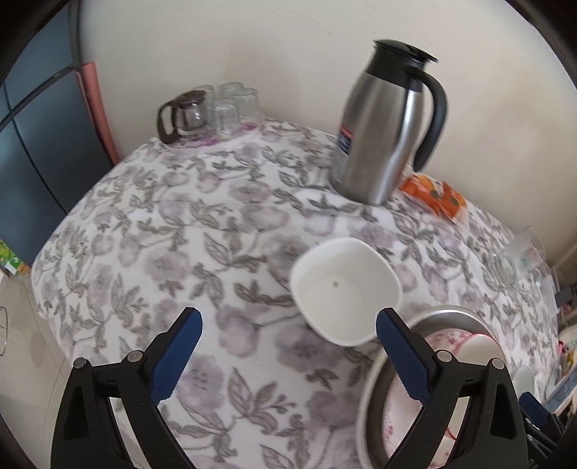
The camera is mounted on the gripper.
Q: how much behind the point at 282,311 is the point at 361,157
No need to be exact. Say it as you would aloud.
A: forty-three millimetres
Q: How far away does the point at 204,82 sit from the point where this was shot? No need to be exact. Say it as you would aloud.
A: five hundred sixteen millimetres
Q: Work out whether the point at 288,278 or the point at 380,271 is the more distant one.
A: the point at 288,278
